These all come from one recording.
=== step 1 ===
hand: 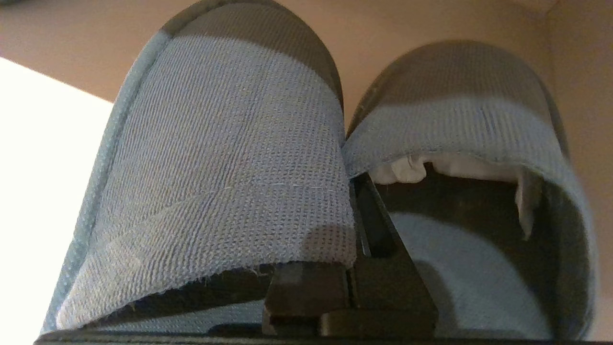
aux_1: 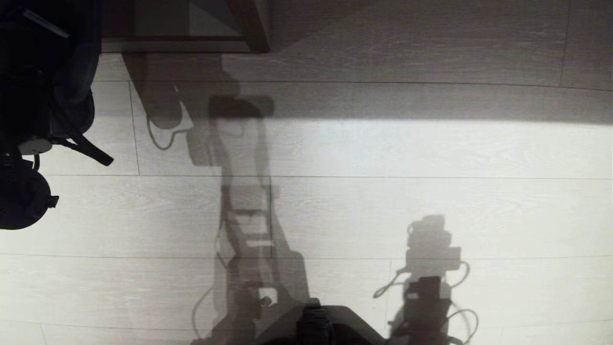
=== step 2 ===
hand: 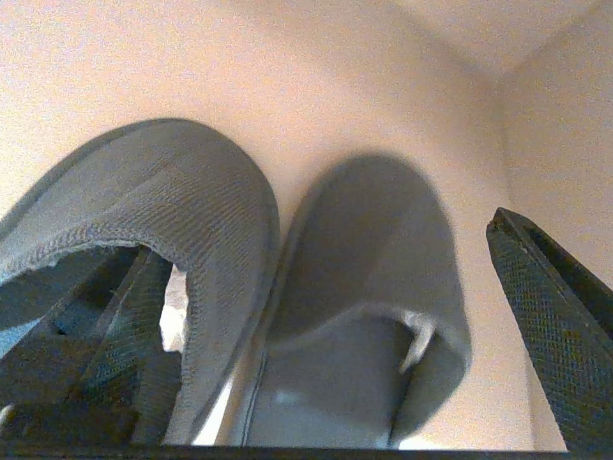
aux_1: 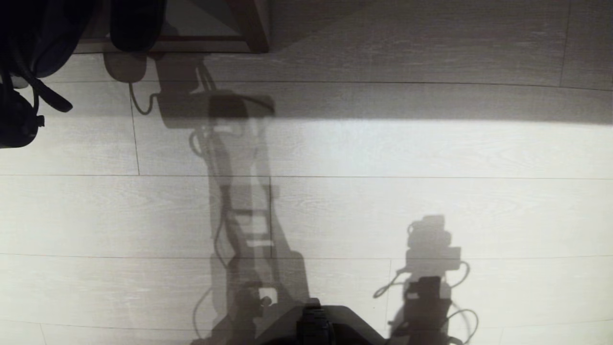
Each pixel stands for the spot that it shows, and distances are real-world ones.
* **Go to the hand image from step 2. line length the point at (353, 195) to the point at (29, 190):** 8.1 inches.
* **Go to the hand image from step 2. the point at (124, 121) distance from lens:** 9.6 inches.
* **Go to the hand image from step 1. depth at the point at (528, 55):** 16.7 inches.
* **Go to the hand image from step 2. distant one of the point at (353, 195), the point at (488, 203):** The point at (488, 203).
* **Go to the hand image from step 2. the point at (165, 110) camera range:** 10.4 inches.
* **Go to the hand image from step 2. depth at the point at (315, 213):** 11.4 inches.
